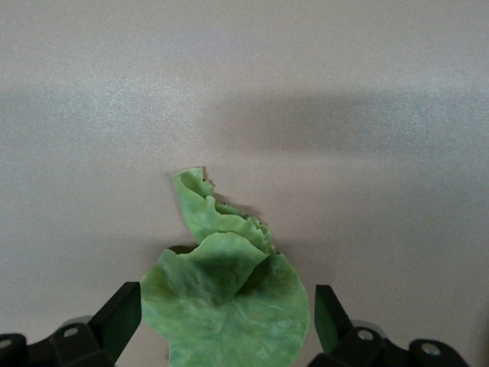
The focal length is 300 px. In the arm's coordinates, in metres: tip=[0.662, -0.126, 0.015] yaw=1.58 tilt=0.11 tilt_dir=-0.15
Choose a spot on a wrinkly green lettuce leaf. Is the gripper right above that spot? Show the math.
Wrinkly green lettuce leaf: pixel (226, 301)
Where the gripper would land: (228, 294)
Gap right in the image: about -0.002 m
Gap up in the image: about -0.006 m
Image right, in the arm's axes = (cos(yaw), sin(yaw)) = (cos(1.58), sin(1.58)) = (-0.009, 1.000)
Image up, in the arm's axes = (-sin(yaw), cos(yaw)) = (-1.000, -0.009)
Move = gap right * image right + gap up * image up = -0.002 * (-0.009, 1.000) + (-0.006) * (-1.000, -0.009) = (0.006, -0.002) m
Target = tip + move = (0.662, -0.126) + (0.006, -0.002) = (0.668, -0.128) m
Distance to move = sqrt(0.006^2 + (-0.002)^2) = 0.006 m
Lined up (within 0.02 m)? 0.006 < 0.02, so yes
